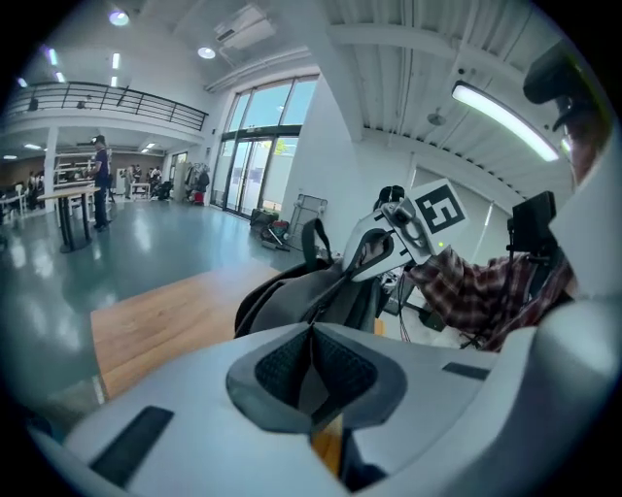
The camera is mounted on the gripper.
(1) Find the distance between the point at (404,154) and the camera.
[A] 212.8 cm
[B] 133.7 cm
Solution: A
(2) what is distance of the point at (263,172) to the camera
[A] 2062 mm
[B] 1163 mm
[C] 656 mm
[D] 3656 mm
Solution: D
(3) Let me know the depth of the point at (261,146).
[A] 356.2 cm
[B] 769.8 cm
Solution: A
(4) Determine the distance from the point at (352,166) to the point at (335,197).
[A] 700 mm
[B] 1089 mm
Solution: A
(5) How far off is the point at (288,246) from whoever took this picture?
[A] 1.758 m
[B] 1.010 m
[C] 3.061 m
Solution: C
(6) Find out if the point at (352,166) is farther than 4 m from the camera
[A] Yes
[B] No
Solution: B
